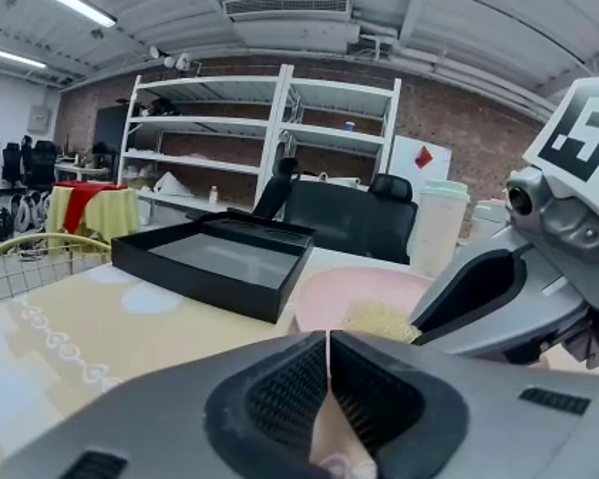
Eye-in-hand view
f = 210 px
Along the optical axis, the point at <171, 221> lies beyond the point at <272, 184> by 1.37 m.
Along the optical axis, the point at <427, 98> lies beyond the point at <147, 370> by 1.77 m.
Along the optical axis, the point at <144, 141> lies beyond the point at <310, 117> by 0.46 m.
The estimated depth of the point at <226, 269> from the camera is 0.29 m.
